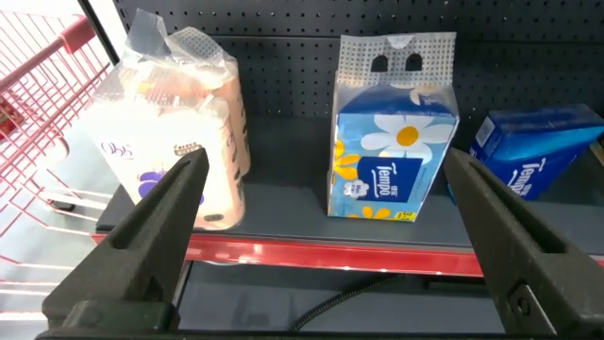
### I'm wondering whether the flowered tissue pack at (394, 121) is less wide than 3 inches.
no

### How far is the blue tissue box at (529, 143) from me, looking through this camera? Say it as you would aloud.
sixteen inches

